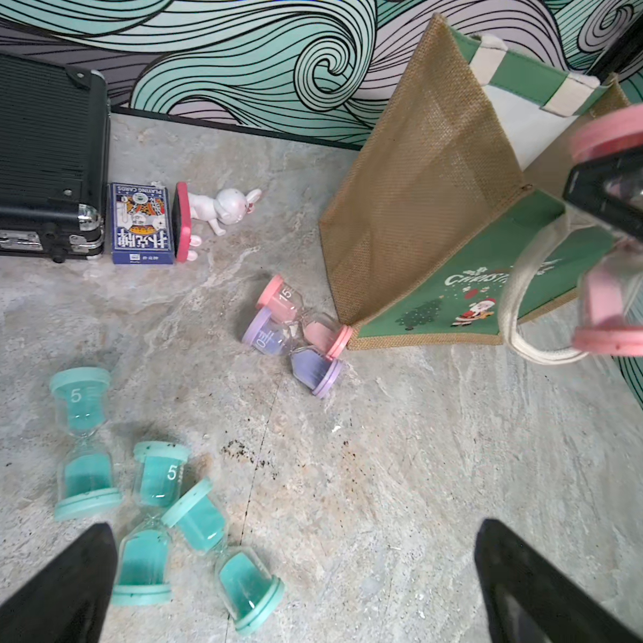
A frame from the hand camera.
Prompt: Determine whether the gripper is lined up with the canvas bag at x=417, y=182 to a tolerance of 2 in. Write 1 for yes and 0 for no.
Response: 0

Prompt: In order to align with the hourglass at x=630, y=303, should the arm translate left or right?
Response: The hourglass at x=630, y=303 is positioned to the gripper's right.

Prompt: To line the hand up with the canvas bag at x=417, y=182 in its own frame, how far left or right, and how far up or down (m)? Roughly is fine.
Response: The in-plane displacement from the gripper axis to the canvas bag at x=417, y=182 amounts to 0.11 m right and 0.05 m up.

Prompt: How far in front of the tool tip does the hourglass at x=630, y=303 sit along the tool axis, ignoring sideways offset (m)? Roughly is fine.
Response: The approach depth from the fingertips to the hourglass at x=630, y=303 is about 0.09 m.

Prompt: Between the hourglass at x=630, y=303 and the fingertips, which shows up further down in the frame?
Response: The fingertips are further down in the frame.

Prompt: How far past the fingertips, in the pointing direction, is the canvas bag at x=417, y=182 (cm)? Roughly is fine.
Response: To be level with the canvas bag at x=417, y=182, the gripper must still advance 28 cm.

